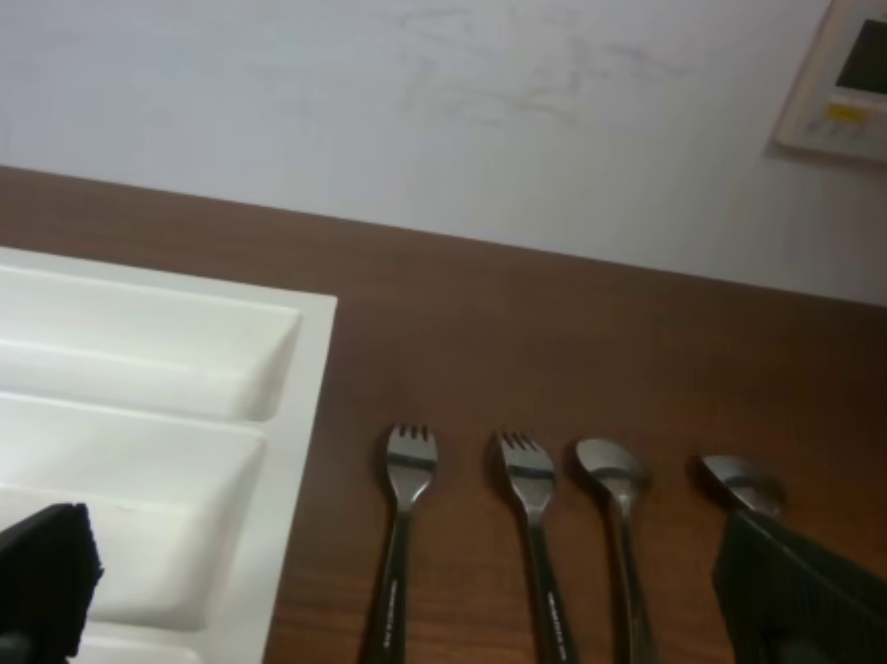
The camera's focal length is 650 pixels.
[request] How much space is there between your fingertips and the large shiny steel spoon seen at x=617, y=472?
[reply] around 30.3 centimetres
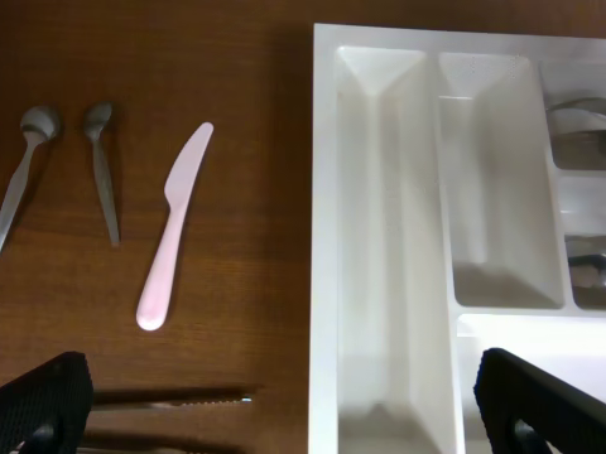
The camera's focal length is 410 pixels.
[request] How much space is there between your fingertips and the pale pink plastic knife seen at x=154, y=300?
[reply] around 23.1 centimetres
